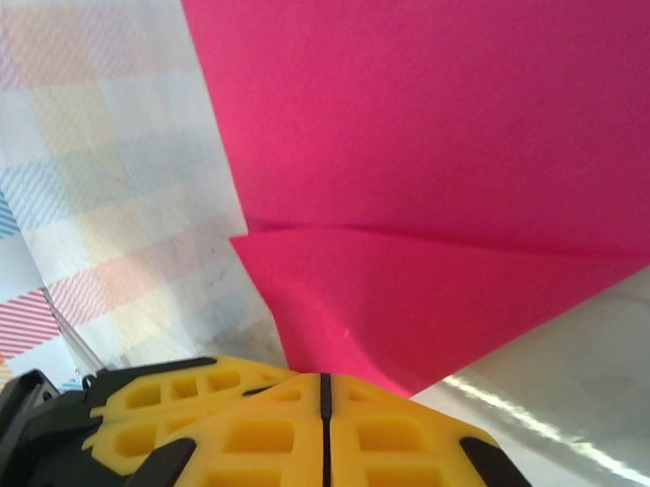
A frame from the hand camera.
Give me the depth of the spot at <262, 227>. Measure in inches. 4.7 in
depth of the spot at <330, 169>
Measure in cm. 9.1 cm
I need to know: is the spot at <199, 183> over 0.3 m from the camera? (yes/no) No
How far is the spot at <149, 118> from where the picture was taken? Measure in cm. 14.2 cm
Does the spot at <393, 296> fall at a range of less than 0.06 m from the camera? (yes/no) No
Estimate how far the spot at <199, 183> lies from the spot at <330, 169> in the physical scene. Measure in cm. 6.2 cm
